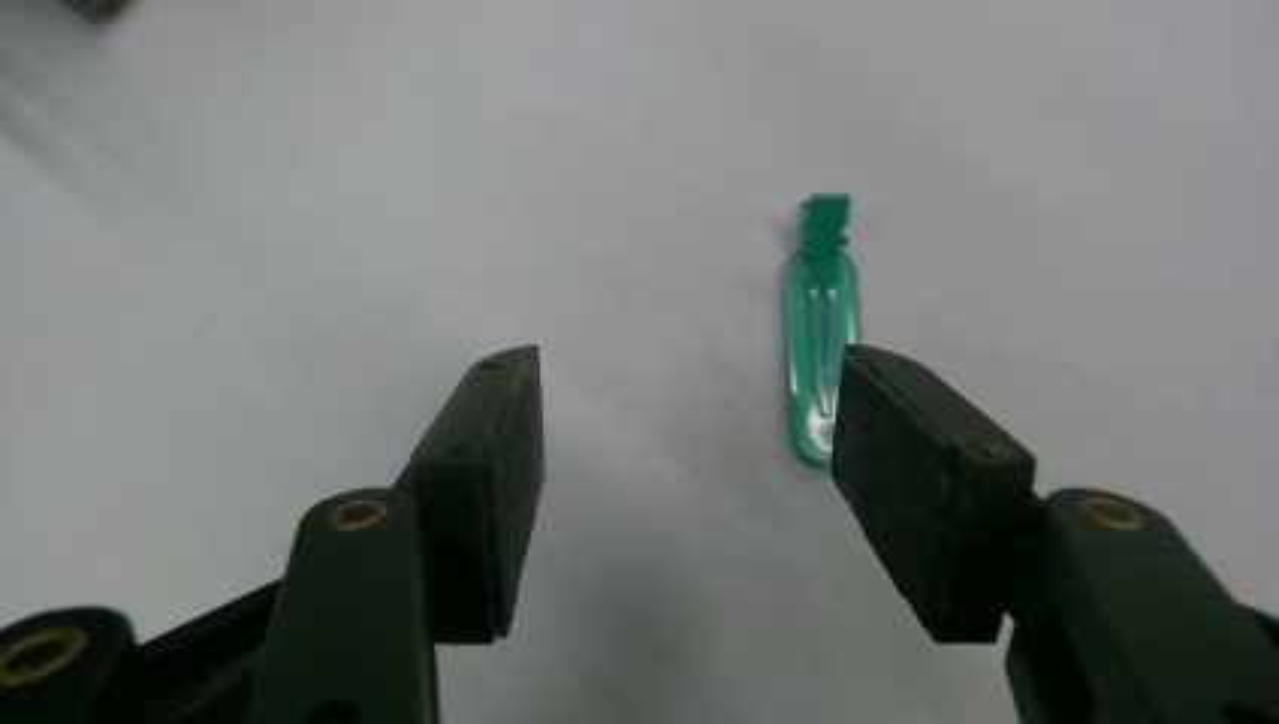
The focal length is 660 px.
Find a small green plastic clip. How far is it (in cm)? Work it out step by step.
Pixel: (821, 342)
Edge pixels: (821, 194), (821, 466)
Apparent size = 466 - 194 = 272 px
Real size: about 5.3 cm
Depth = focal length * real size / apparent size = 660 * 5.3 / 272 = 12.9 cm
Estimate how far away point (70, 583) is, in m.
0.135
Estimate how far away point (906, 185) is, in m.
0.140
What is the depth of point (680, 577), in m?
0.129
